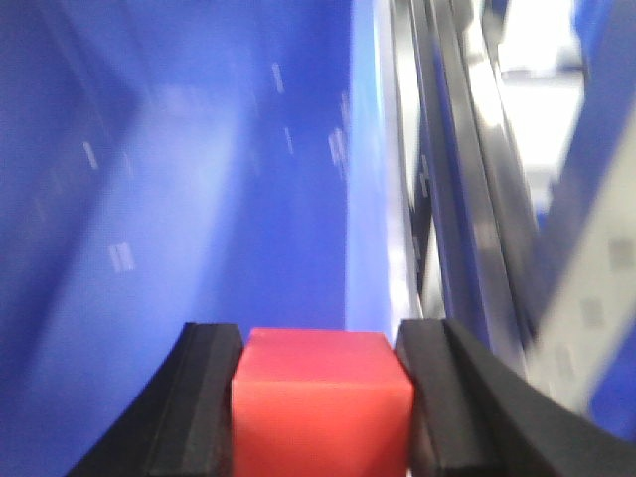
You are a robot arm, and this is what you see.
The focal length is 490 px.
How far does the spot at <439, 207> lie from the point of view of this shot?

The depth is 48.8 centimetres.

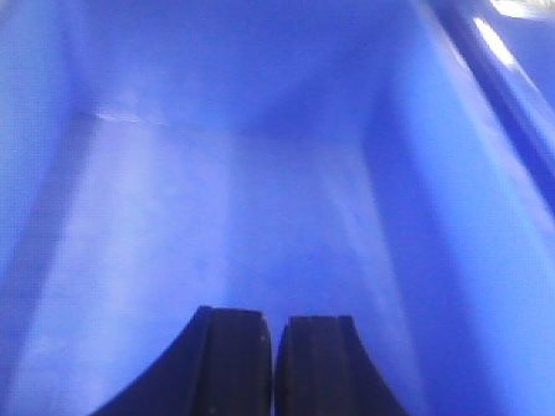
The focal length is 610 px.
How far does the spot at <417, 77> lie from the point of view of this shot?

The depth is 52.2 centimetres.

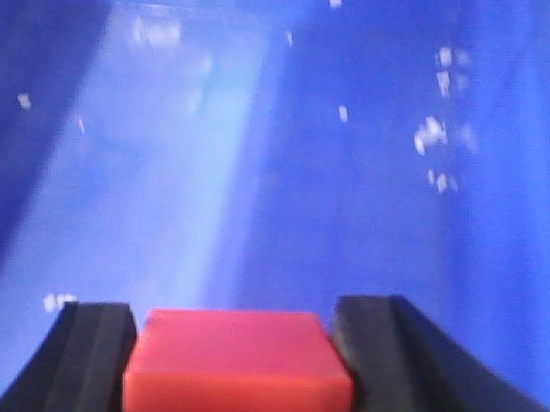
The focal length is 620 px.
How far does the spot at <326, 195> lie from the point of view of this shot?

The depth is 37.3 centimetres.

